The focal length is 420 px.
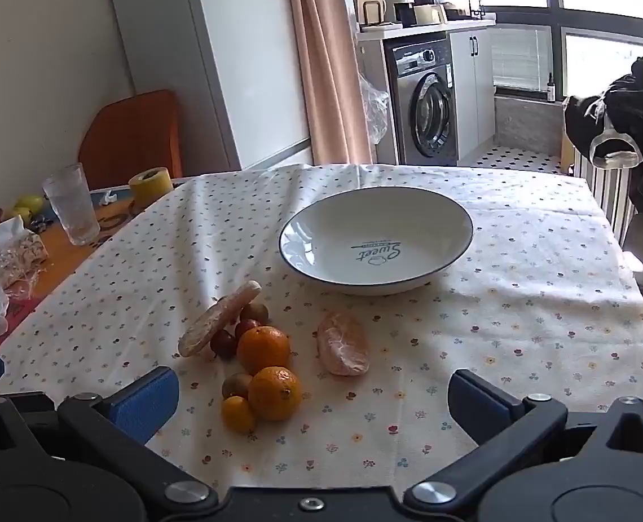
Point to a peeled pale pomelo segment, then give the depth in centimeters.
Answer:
[220,318], 35.6 centimeters

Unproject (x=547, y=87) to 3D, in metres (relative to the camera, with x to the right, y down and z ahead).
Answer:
(1.506, -1.159, 2.339)

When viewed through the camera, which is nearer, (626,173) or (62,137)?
(626,173)

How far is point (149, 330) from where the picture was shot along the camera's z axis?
41.3 cm

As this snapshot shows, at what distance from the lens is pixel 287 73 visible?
4.243 ft

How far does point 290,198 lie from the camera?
61.4cm

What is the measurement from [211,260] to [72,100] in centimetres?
120.2

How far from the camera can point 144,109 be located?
1274 millimetres

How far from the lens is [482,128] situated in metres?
2.50

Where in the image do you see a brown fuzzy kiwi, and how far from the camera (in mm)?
[237, 384], 306 mm

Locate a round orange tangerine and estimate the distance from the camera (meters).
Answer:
[274,392], 0.286 meters

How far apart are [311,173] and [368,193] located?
7.48 inches

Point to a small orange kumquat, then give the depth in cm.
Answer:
(238, 414), 28.7 cm

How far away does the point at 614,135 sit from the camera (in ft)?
3.17

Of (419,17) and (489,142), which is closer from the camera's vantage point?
(419,17)

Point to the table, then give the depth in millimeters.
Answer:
(553,259), 403 millimeters

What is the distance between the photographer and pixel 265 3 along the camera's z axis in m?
1.15

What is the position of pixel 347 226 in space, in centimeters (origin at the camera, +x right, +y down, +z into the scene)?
(3.2, -4.2, 50.5)

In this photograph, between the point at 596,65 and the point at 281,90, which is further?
the point at 596,65

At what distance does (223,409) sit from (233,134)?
1.05 meters

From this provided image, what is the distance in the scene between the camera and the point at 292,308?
15.92 inches

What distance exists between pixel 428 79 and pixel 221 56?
118.2cm
